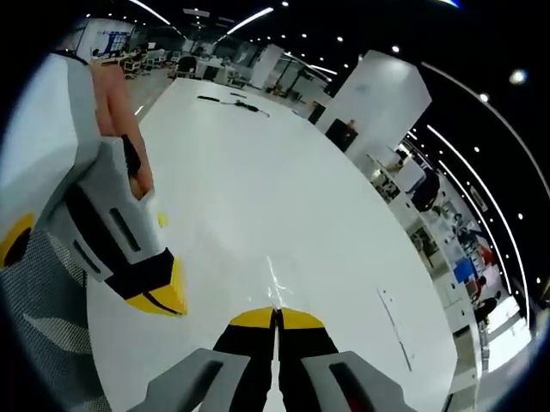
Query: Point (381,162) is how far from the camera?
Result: 2.114 m
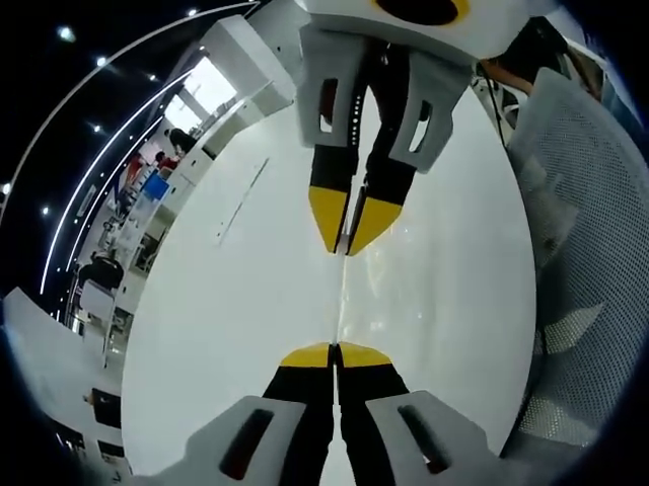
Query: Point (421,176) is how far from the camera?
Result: 0.291 m
